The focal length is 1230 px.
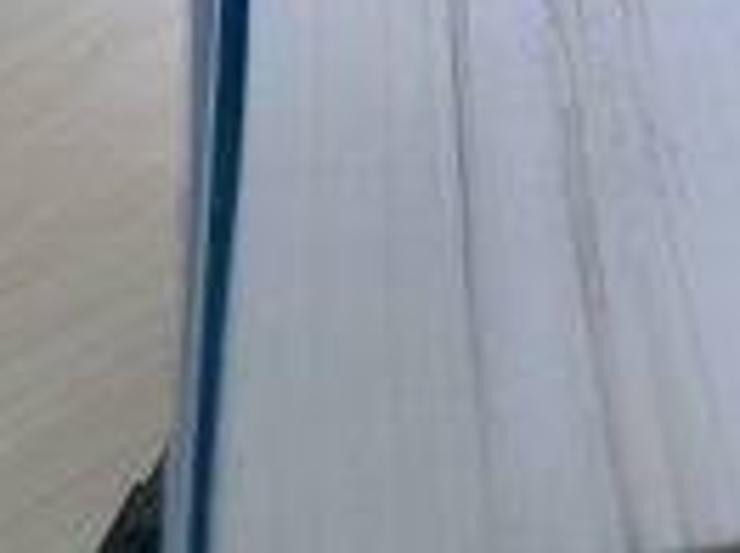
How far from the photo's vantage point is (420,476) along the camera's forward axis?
5.9 cm

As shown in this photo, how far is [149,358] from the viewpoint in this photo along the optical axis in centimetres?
35.9

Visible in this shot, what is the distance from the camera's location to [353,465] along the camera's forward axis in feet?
0.197

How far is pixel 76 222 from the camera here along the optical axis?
0.394 meters

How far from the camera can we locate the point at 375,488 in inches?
2.34

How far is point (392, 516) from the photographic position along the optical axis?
0.059m

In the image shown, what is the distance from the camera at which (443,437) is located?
0.198ft

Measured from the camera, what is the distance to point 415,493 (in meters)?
0.059

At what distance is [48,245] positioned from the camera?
390 millimetres
